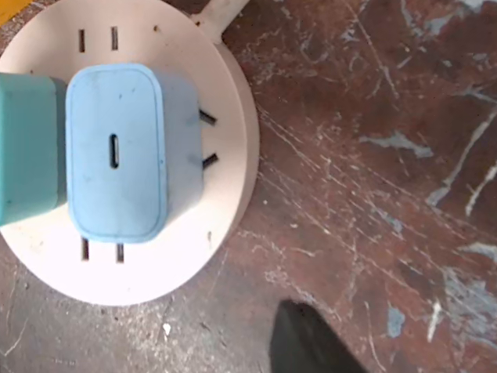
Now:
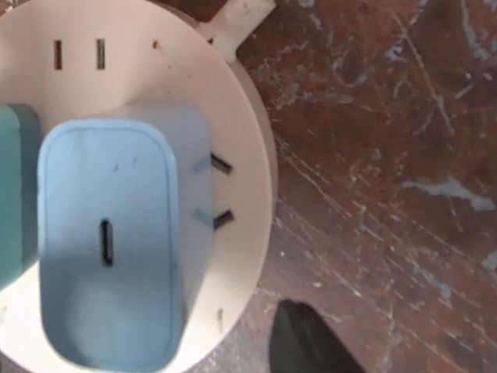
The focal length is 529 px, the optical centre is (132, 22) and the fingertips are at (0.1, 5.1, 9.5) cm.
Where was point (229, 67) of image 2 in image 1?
[215, 47]
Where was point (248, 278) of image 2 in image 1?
[229, 206]
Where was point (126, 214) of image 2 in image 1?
[127, 129]
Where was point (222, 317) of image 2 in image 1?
[211, 238]
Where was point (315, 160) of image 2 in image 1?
[289, 123]
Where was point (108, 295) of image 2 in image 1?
[115, 187]
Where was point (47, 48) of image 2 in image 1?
[73, 35]
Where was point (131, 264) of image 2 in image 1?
[131, 164]
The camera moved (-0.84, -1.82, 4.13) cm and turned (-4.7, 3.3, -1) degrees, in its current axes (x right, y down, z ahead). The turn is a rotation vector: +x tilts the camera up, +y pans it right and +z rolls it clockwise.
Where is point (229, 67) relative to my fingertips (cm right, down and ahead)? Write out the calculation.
In image 1: (215, 47)
Lens distortion: small
Without the rotation = (215, 47) rotated by (4.7, -3.3, 1) degrees = (184, 5)
Parallax in y = 5 - 67 = -62 px
Pixels from centre = 5 - 22 = -17 px
Depth = (focal length * move down - pixels from centre * move ahead) / parallax = (529 * (-1.82) - (-17) * 4.13) / (-62) = (-962.78 - (-70.21)) / (-62) = -892.57 / (-62) = 14.4 cm
Right of the camera = (x - centre x) * depth / focal length = (229 - 132) * 14.4 / 529 = 2.6 cm
Down from the camera = (y - centre y) * depth / focal length = (67 - 22) * 14.4 / 529 = 1.2 cm
From the fingertips = (right, down, depth) - fingertips = (2.6, 1.2, 14.4) - (0.1, 5.1, 9.5) = (2.5, -3.9, 4.9) cm
Is that point where the fingertips would close? no
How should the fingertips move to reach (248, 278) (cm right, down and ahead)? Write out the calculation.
In image 1: (229, 206)
Lens distortion: small
Without the rotation = (229, 206) rotated by (4.7, -3.3, 1) degrees = (193, 159)
Parallax in y = 159 - 278 = -119 px
Pixels from centre = 159 - 22 = 137 px
Depth = (focal length * move down - pixels from centre * move ahead) / parallax = (529 * (-1.82) - 137 * 4.13) / (-119) = (-962.78 - 565.81) / (-119) = -1528.59 / (-119) = 12.8 cm
Right of the camera ≈ 2.8 cm
Down from the camera ≈ 5.8 cm
From the fingertips = (right, down, depth) - fingertips = (2.8, 5.8, 12.8) - (0.1, 5.1, 9.5) = (2.7, 0.7, 3.3) cm
Is that point where the fingertips would close? no
